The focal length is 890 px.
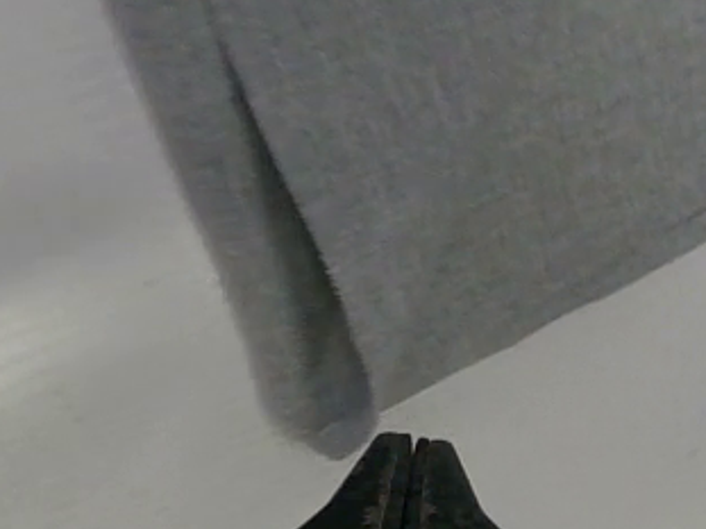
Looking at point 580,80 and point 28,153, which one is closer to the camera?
point 28,153

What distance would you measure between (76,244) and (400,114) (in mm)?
85

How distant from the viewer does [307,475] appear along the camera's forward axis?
251 millimetres

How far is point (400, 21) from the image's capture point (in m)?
0.226

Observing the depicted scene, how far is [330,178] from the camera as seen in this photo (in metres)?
0.226

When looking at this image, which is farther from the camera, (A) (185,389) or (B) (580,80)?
(B) (580,80)

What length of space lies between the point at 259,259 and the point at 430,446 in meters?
0.103

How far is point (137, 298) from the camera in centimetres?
21.9

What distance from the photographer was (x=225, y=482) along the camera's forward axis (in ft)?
0.790

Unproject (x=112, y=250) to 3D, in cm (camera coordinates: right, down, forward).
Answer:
(-5.5, -0.3, 21.4)

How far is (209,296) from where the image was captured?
0.743ft

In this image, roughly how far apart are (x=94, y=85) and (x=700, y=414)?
0.779ft

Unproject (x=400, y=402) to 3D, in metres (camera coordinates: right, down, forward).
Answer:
(0.014, 0.040, 0.256)

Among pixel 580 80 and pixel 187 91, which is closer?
pixel 187 91

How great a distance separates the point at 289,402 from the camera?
9.51 inches

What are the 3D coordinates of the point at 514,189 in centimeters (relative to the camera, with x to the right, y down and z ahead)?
(4.6, -2.1, 25.4)

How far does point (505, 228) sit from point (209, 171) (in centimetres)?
8.7

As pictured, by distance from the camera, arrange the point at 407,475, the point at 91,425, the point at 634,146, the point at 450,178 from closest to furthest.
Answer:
the point at 407,475 → the point at 91,425 → the point at 450,178 → the point at 634,146

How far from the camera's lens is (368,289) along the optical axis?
240mm

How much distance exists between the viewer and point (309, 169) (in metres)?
0.223

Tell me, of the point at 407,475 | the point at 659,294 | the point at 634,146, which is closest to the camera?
the point at 407,475

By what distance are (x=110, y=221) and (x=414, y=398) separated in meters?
0.099

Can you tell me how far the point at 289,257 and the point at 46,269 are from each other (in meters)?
0.057
